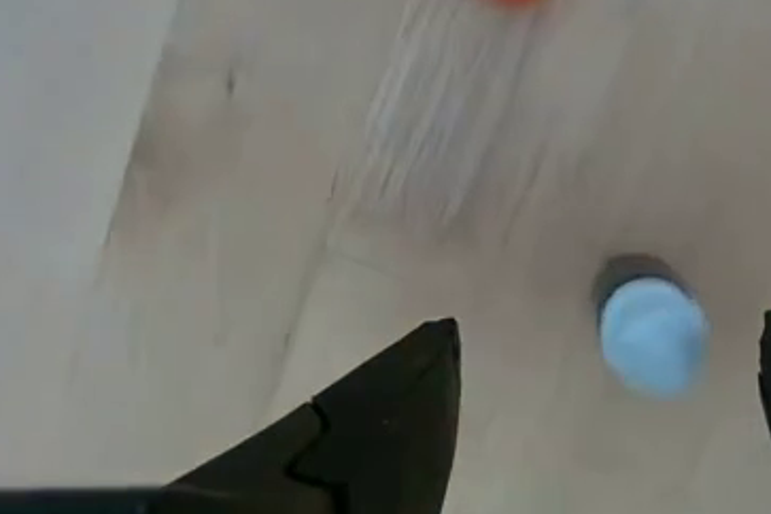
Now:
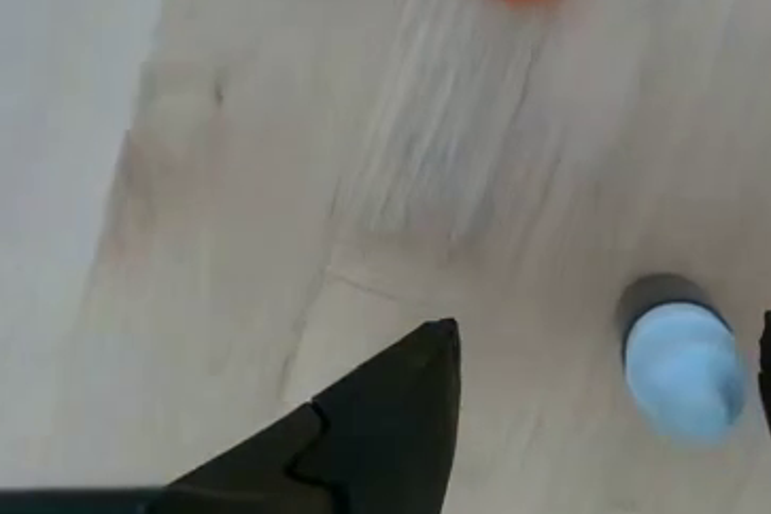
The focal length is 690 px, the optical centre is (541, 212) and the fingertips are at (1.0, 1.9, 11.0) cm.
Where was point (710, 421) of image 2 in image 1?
[675, 375]
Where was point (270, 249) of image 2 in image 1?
[275, 230]
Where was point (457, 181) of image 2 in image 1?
[450, 165]
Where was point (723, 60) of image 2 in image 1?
[694, 59]
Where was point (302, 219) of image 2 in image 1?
[305, 202]
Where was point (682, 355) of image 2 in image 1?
[651, 321]
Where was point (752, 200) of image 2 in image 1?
[716, 187]
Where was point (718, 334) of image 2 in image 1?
[683, 303]
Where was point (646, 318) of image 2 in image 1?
[619, 291]
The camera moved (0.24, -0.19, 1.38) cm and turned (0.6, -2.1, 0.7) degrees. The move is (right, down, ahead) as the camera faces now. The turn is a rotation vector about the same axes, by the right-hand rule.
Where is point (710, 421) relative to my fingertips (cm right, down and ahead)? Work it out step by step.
Same point in image 1: (675, 375)
Lens distortion: small
Without the rotation = (675, 375) rotated by (-0.6, 2.1, -0.7) degrees = (704, 382)
Disparity in y = 382 - 421 = -39 px
Pixels from centre = 382 - 212 = 170 px
Depth = (focal length * move down - pixels from centre * move ahead) / disparity = (690 * (-0.19) - 170 * 1.38) / (-39) = (-131.1 - 234.6) / (-39) = -365.7 / (-39) = 9.4 cm
Right of the camera = (x - centre x) * depth / focal length = (710 - 541) * 9.4 / 690 = 2.3 cm
Down from the camera = (y - centre y) * depth / focal length = (421 - 212) * 9.4 / 690 = 2.8 cm
From the fingertips = (right, down, depth) - fingertips = (2.3, 2.8, 9.4) - (1.0, 1.9, 11.0) = (1.3, 0.9, -1.6) cm
Is that point where the fingertips would close? yes
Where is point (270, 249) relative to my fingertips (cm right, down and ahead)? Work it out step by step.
Same point in image 1: (275, 230)
Lens distortion: small
Without the rotation = (275, 230) rotated by (-0.6, 2.1, -0.7) degrees = (304, 240)
Disparity in x = 304 - 270 = 34 px
Pixels from centre = 304 - 541 = -237 px
Depth = (focal length * move right - pixels from centre * move ahead) / disparity = (690 * 0.24 - (-237) * 1.38) / 34 = (165.6 - (-327.06)) / 34 = 492.66 / 34 = 14.5 cm
Right of the camera = (x - centre x) * depth / focal length = (270 - 541) * 14.5 / 690 = -5.7 cm
Down from the camera = (y - centre y) * depth / focal length = (249 - 212) * 14.5 / 690 = 0.8 cm
From the fingertips = (right, down, depth) - fingertips = (-5.7, 0.8, 14.5) - (1.0, 1.9, 11.0) = (-6.7, -1.1, 3.5) cm
Is that point where the fingertips would close? no
